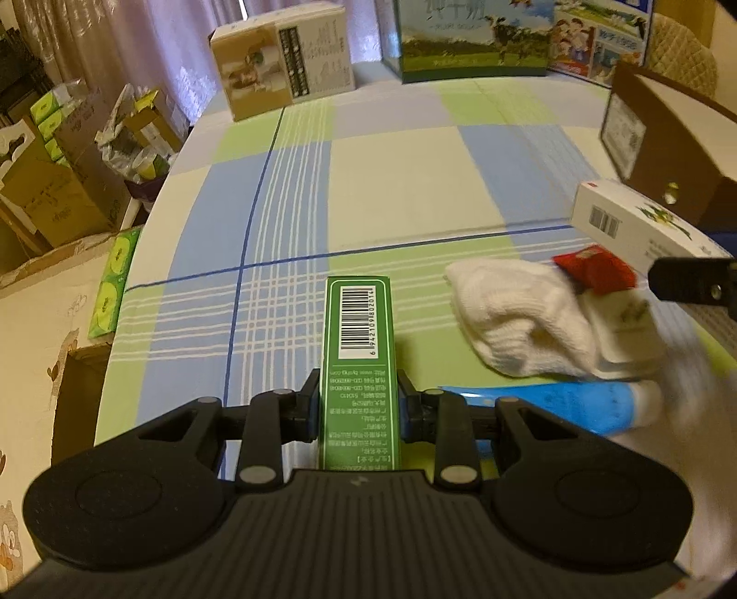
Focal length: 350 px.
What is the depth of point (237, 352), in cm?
22.3
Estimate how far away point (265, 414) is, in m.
0.087
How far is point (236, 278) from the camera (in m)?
0.261
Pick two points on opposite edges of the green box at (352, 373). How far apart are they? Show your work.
True size ≈ 2.9 cm
Endpoints: (321, 373), (395, 373)
Size in the image = 395 − 321 = 74 px
